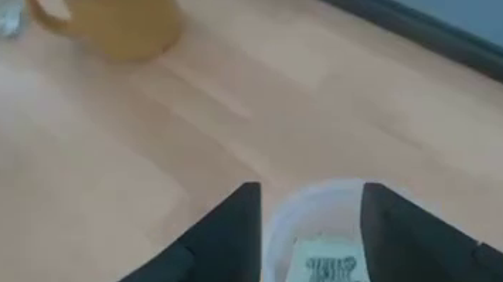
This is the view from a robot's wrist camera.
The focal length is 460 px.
| the sweetener packets at x=328, y=278 from gripper fingertips | 8.4 inches. |
